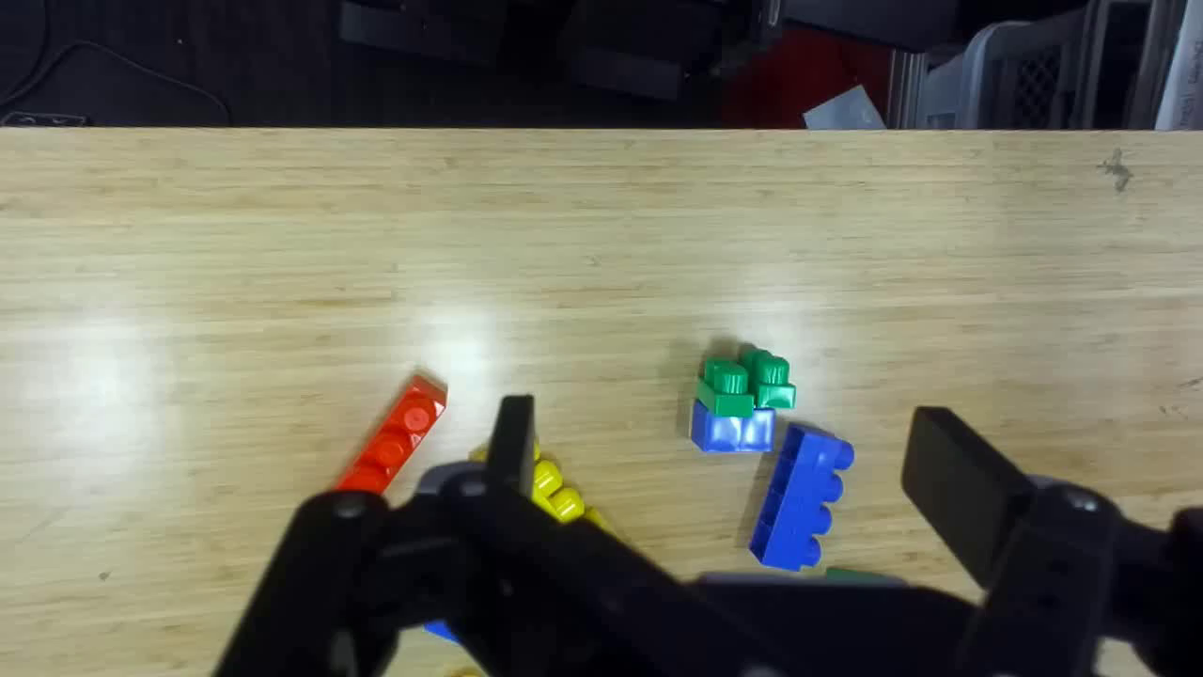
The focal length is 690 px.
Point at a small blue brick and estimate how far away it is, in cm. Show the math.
Location: (816, 454)
Opposite edges: (768, 491), (829, 511)
Apparent size = √((829 - 768)² + (511 - 491)²) = 64 px
Real size ≈ 5.9 cm
Depth = focal length · real size / apparent size = 690 · 5.9 / 64 = 63.6 cm
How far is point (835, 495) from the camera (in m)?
0.61
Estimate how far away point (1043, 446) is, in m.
0.68
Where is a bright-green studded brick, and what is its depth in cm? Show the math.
Location: (725, 396)
Opposite edges: (725, 416), (727, 361)
Apparent size = √((727 - 725)² + (416 - 361)²) = 55 px
Real size ≈ 4.5 cm
Depth = focal length · real size / apparent size = 690 · 4.5 / 55 = 56.5 cm
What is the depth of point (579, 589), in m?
0.08
